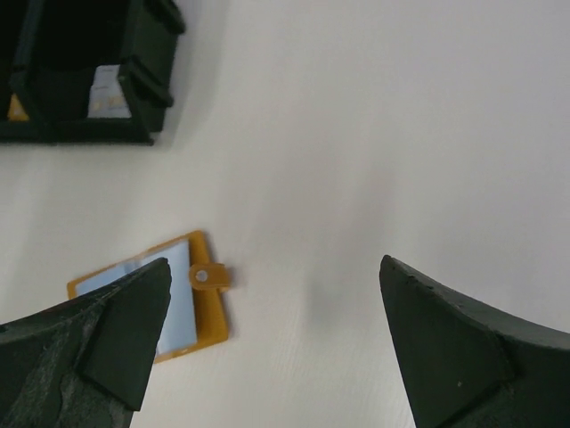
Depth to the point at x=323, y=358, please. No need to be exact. 0.29 metres
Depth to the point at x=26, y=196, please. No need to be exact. 0.40 metres
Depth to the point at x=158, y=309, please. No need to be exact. 0.13 metres
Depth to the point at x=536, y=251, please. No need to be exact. 0.27 metres
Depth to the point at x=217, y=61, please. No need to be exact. 0.37 metres
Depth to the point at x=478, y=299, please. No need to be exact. 0.27 metres
